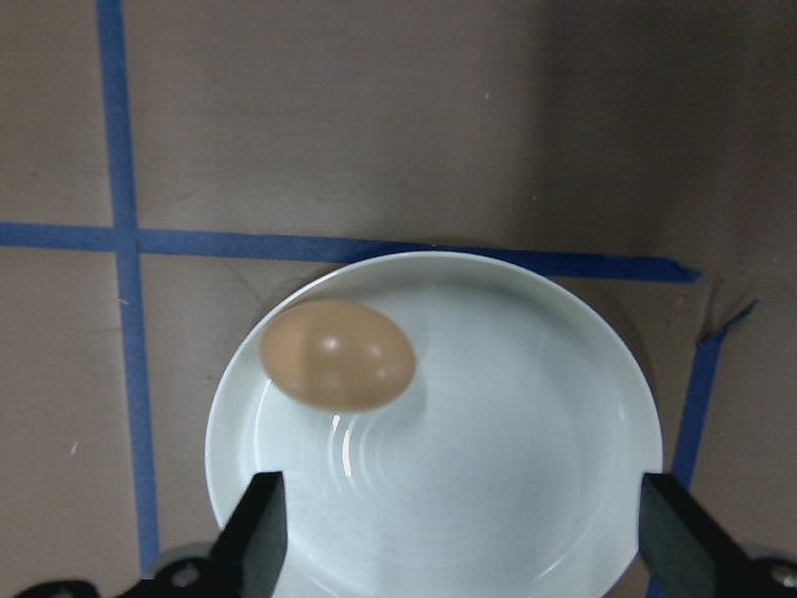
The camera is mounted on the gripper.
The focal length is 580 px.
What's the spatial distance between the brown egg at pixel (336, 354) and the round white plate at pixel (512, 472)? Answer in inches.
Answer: About 3.9 in.
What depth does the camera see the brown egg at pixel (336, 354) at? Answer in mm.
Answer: About 201 mm.
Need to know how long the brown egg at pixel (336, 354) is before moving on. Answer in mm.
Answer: About 58 mm.
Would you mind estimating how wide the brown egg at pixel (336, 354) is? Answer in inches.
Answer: About 1.6 in.
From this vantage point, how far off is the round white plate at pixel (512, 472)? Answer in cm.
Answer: About 24.4 cm.
